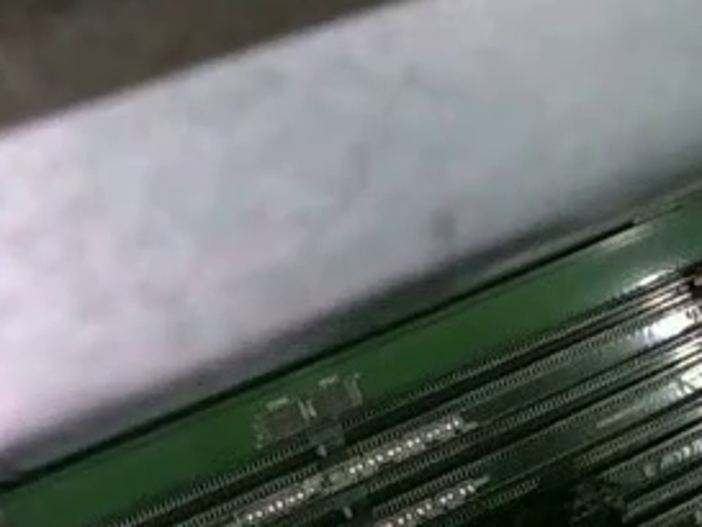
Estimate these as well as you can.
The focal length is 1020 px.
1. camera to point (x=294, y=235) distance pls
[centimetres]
2.4
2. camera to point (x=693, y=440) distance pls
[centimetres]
16.9
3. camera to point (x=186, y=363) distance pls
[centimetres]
2.4
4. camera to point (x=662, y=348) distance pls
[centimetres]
17.2
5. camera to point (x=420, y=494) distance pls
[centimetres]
16.8
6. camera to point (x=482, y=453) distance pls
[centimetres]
16.9
